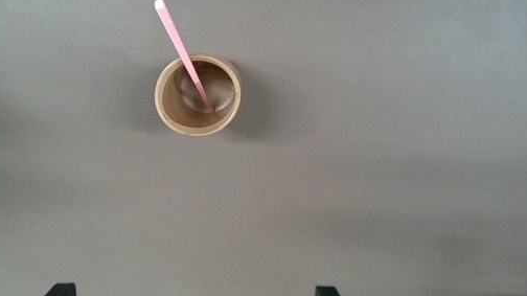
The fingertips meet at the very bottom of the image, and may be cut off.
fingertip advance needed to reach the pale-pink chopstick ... 15.2 centimetres
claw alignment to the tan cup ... left by 4.0 centimetres, up by 7.1 centimetres
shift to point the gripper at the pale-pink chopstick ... left by 3.7 centimetres, up by 14.9 centimetres
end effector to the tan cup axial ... 32.1 centimetres
